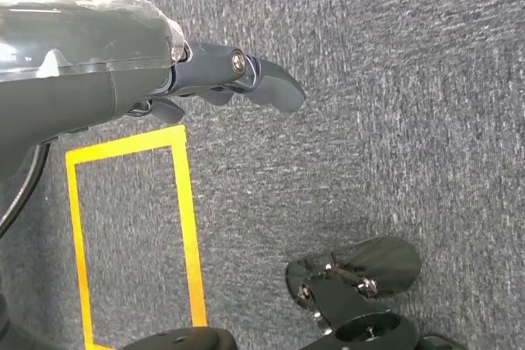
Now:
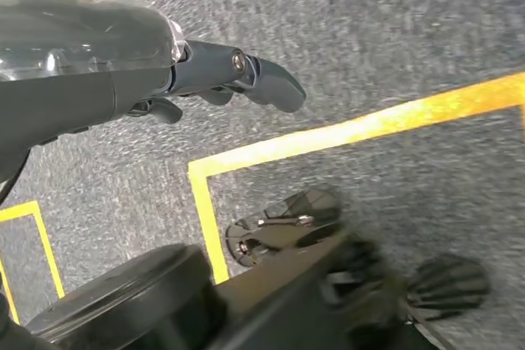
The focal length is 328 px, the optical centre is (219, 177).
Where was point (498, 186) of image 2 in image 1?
out of view
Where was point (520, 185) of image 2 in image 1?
out of view
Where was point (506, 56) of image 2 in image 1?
out of view
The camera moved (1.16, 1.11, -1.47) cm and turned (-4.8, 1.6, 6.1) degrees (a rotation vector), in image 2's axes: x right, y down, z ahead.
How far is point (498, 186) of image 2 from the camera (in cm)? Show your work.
In image 1: out of view, so can't triangulate
Depth by eye ≈ 17.7 cm
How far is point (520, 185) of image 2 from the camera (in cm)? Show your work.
In image 1: out of view, so can't triangulate
Depth by eye ≈ 17.2 cm
